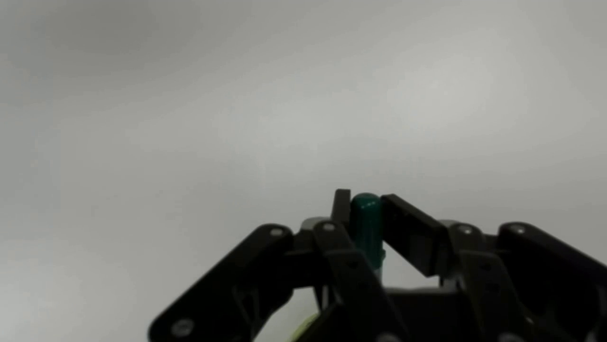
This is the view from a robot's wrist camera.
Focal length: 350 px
**Question:** Based on this photo, what's the distance between the marker at 367,226 and the surface at 29,201? (Use 'missing' if it's out of view.)
**Answer:** about 275 mm

**Question:** Straight-line distance, the surface at 492,113 to the surface at 587,205?
**Answer:** about 121 mm

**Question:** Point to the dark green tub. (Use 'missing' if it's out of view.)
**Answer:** missing

